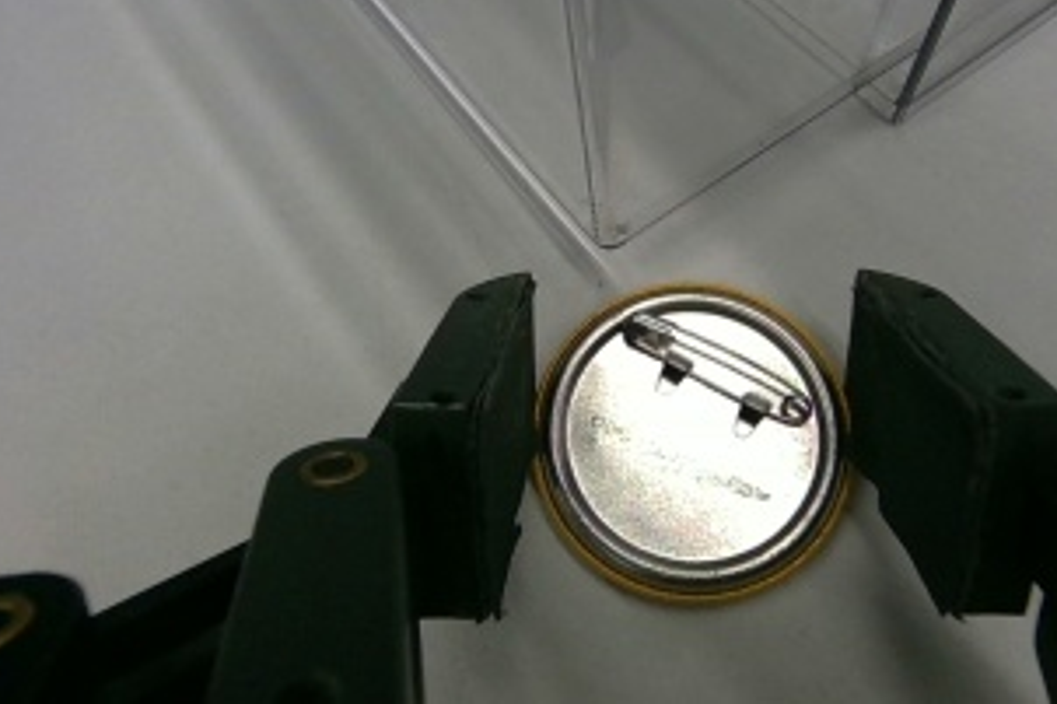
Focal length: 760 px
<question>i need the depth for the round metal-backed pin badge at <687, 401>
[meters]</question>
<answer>roughly 0.093 meters</answer>
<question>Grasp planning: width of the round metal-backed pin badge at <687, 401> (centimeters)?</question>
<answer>roughly 3.5 centimeters</answer>
